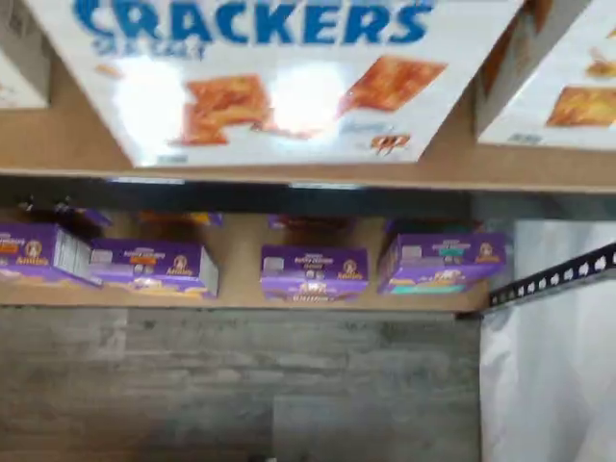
Check the photo: how much farther is the surface at (x=517, y=70) than the surface at (x=603, y=33), in inches?
Answer:
Approx. 1.8 inches.
Check the photo: how much farther is the surface at (x=73, y=411) than the surface at (x=546, y=56), in inches?
Answer:
Approx. 29.1 inches.
Check the photo: how much farther is the surface at (x=21, y=141) than the surface at (x=322, y=87), in inches?
Answer:
Approx. 3.1 inches.
What's the z-distance of the surface at (x=536, y=294) from the camera, in inches?
Answer:
Approx. 29.8 inches.
